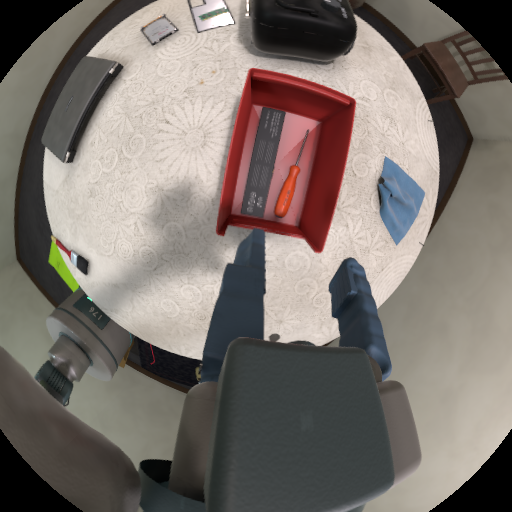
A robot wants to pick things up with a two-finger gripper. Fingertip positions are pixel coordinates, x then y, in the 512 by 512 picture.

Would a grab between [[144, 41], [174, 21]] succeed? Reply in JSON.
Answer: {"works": true}

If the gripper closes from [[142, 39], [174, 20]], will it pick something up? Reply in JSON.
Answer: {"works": true}

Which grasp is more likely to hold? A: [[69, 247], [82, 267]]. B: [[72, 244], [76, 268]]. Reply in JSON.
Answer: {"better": "B", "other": "finger_hits_object"}

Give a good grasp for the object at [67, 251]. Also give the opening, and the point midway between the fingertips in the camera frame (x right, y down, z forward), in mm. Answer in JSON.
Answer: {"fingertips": [[74, 244], [75, 269]], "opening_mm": 89, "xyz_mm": [-536, 3, 365]}

